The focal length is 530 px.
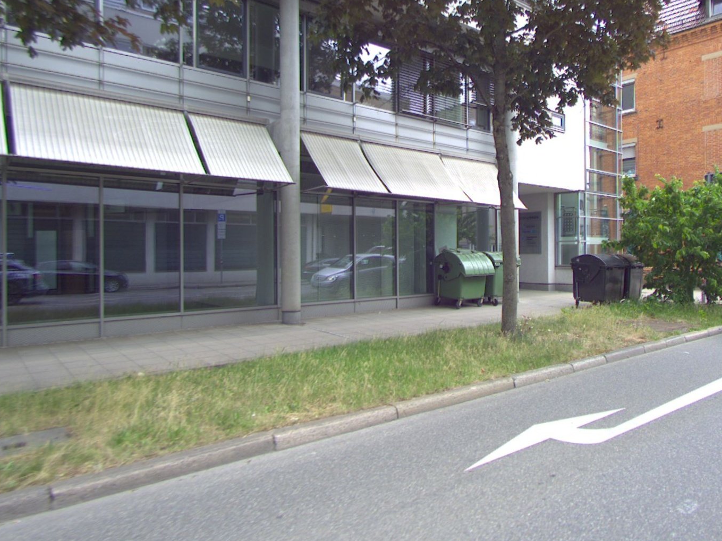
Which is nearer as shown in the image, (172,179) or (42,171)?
(42,171)

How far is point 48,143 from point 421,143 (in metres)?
8.62

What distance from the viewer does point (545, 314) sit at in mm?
11440

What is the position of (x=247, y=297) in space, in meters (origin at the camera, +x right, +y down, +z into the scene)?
(-2.64, 0.61, 12.48)

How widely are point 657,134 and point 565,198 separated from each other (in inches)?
262

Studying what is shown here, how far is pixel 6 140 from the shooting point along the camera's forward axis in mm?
8400

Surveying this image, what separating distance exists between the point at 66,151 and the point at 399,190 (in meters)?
6.39

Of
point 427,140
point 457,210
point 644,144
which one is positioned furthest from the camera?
point 644,144

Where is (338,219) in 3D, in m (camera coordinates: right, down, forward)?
(-0.53, -1.21, 12.77)

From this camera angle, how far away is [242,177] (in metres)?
9.36

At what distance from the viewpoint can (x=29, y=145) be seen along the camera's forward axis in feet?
25.0

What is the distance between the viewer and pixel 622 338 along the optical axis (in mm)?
8792

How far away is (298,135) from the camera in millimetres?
10785

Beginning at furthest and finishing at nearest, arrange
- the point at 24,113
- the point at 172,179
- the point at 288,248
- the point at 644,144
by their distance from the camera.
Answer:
the point at 644,144 > the point at 288,248 > the point at 172,179 > the point at 24,113

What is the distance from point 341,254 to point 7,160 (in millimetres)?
6969

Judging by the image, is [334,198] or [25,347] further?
[334,198]

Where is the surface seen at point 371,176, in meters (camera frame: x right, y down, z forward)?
(0.24, -1.99, 11.51)

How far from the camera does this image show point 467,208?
17603 mm

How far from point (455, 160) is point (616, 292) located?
215 inches

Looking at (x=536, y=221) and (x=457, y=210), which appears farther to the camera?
(x=536, y=221)

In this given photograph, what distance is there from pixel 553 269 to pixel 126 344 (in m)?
15.5

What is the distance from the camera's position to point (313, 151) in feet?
36.5

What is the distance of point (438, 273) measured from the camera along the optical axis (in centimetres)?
1416
